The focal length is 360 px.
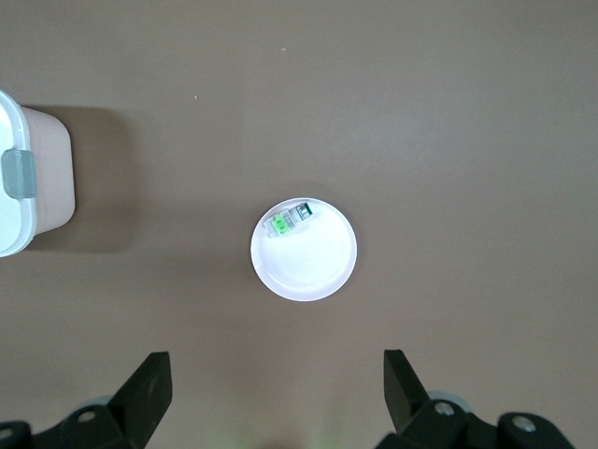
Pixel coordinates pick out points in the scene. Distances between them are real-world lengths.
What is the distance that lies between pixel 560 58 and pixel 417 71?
0.229 metres

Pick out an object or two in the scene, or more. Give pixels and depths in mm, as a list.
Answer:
- pink plate (313, 271): 652 mm

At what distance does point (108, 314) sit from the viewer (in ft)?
2.249

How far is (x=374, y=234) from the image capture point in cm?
63.9

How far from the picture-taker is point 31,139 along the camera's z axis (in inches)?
20.11

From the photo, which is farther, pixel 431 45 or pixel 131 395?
pixel 431 45

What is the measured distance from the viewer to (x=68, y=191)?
61.6 centimetres

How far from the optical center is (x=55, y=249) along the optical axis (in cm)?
66.8

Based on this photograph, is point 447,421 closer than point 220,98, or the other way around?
point 447,421

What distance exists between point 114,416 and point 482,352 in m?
0.705

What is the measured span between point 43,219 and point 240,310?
351mm

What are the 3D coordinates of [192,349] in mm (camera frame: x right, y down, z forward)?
(-209, 236, 690)

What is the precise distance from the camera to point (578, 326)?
0.652 m

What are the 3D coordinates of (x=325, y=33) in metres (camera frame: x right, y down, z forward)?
(0.040, -0.314, 0.587)

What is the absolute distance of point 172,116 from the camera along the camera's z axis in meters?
0.618

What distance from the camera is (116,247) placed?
0.662 meters

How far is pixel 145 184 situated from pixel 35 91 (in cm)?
24.3

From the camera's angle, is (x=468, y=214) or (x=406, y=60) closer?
(x=406, y=60)
